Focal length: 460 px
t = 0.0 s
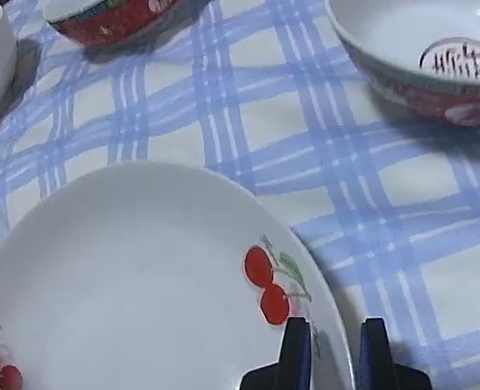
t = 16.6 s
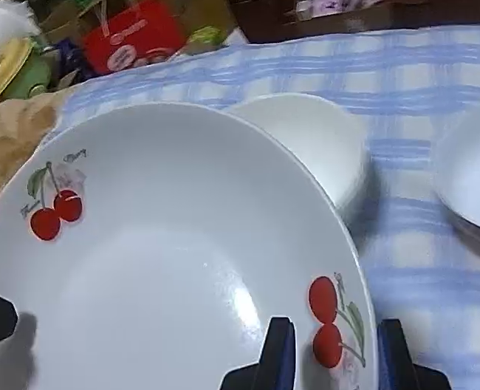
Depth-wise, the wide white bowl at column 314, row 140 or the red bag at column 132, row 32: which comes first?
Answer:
wide white bowl
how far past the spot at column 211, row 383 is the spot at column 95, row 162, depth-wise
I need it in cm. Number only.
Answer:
2.9
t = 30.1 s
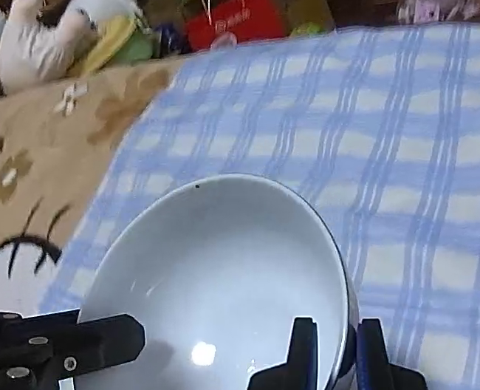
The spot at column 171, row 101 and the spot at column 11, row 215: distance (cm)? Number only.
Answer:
28.4
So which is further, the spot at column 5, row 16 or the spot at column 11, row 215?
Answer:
spot at column 5, row 16
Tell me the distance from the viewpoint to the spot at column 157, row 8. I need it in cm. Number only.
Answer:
127.5
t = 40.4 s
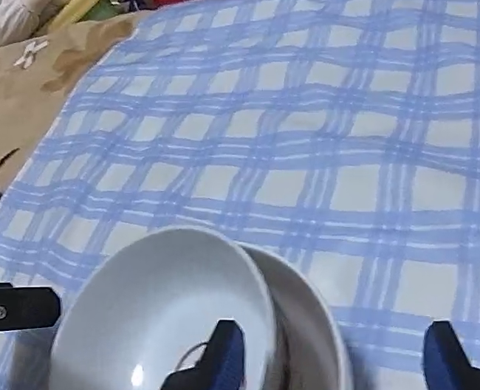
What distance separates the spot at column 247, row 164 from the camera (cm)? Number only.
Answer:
31.2
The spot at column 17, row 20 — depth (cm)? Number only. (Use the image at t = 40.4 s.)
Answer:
84.2
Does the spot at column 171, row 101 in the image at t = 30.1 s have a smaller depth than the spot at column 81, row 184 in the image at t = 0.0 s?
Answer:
no
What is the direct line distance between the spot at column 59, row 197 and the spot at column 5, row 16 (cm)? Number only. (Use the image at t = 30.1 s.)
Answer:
63.2
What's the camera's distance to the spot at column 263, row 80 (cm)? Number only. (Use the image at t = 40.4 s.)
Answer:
37.2
